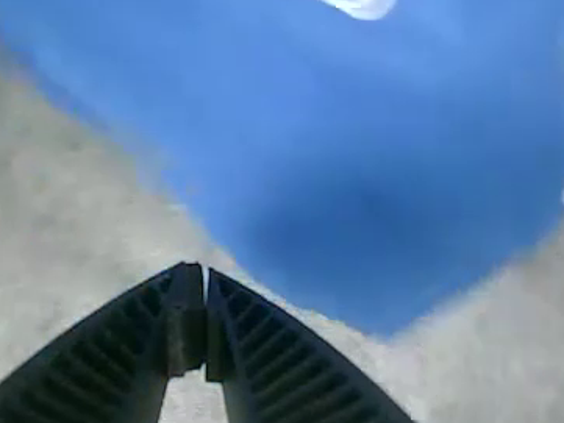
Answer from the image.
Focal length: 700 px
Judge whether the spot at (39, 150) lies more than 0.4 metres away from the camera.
nope
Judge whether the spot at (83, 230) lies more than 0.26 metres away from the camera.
nope
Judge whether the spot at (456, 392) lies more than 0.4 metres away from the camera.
nope
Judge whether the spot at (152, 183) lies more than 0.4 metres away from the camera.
nope
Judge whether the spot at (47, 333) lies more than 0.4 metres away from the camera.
nope
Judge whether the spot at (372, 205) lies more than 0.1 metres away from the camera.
yep
